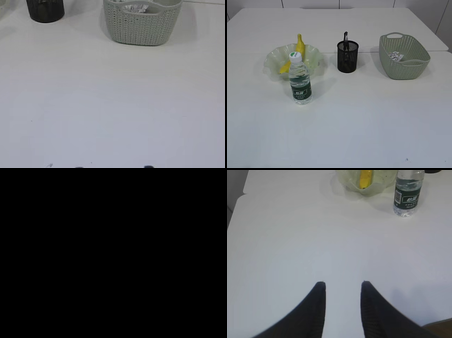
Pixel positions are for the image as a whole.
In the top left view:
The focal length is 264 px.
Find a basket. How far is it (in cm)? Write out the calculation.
Pixel: (143, 24)
Edge pixels: (106, 23), (175, 23)
Span in pixels = 175 − 106 = 69 px
Actual span ≈ 13.4 cm
Distance = focal length × actual span / span in pixels = 264 × 13.4 / 69 = 51.3 cm
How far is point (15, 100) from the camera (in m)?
0.443
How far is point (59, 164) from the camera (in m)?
0.369
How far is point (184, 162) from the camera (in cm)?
37.4
